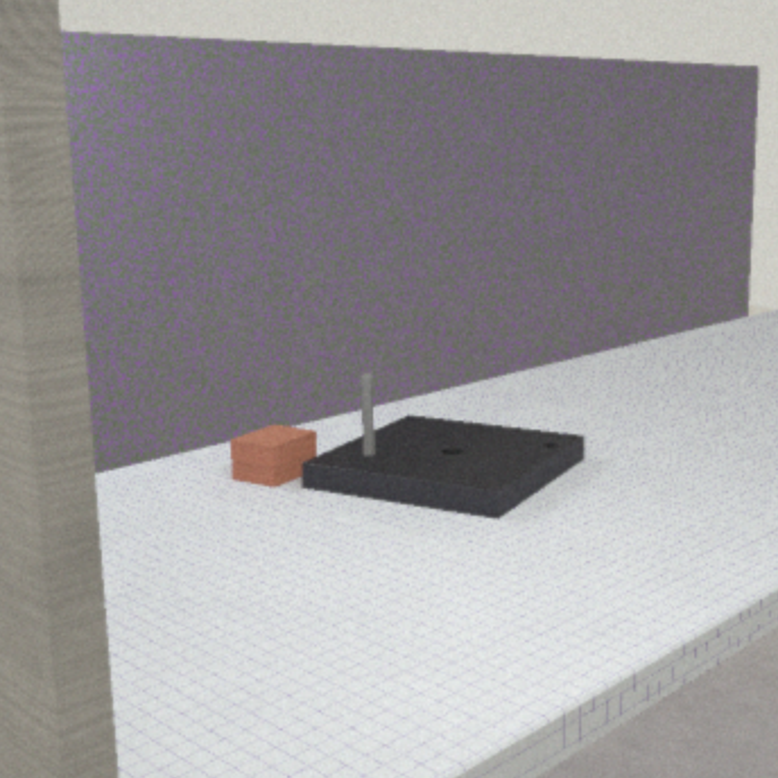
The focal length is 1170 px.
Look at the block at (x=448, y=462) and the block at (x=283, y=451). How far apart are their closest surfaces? 1.8 centimetres
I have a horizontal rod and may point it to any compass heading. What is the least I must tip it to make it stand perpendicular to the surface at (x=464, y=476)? 88°
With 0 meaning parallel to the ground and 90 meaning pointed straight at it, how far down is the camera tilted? 13°
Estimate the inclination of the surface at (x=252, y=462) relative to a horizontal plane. 90°
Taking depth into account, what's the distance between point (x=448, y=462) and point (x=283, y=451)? 14.0 centimetres
